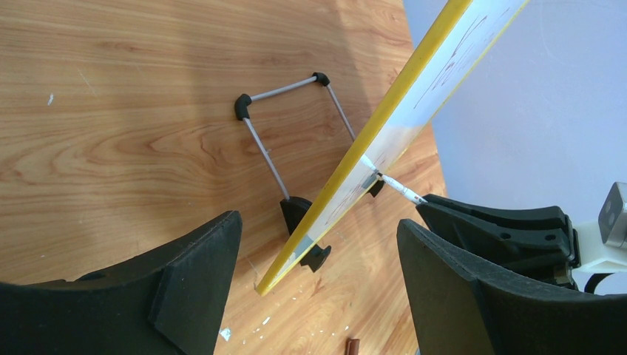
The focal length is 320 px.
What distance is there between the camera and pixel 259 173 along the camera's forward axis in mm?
290

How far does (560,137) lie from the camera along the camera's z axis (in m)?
0.648

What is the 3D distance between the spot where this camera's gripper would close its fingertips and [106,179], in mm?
136

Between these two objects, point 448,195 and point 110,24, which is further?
point 448,195

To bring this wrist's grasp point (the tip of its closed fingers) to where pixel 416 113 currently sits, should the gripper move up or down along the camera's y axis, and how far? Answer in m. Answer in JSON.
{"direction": "up", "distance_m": 0.063}

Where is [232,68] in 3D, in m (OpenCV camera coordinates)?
(-0.077, -0.100, 0.282)

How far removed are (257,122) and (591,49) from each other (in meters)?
0.667

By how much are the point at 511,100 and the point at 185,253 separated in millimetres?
766

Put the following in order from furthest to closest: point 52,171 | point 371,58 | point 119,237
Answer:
1. point 371,58
2. point 119,237
3. point 52,171

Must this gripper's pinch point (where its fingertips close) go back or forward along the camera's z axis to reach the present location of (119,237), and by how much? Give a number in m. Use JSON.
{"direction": "forward", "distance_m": 0.043}

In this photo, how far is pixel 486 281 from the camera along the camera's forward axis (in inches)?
2.90

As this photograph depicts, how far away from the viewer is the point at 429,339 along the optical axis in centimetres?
10.3

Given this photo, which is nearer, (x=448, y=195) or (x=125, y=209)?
(x=125, y=209)

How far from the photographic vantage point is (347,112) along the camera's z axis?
430mm

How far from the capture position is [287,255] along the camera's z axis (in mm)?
188

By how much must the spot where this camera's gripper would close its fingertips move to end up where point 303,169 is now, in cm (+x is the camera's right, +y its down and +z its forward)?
(-1.6, -3.0, 19.1)

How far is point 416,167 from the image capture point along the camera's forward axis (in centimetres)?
60.2

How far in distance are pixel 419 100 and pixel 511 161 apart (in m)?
0.650

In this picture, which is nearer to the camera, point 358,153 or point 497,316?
point 497,316

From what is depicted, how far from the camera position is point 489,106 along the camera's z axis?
707 mm

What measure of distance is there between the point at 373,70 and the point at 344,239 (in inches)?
11.43

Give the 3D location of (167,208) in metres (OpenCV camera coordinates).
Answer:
(-0.104, 0.019, 0.219)

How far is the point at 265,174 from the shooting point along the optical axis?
296 millimetres

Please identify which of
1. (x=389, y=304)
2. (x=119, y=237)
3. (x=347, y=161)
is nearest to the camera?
(x=347, y=161)

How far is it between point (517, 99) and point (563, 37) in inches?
5.17

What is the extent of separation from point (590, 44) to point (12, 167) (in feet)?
2.713

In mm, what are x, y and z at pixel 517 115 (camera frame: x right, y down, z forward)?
(426, -140, 680)
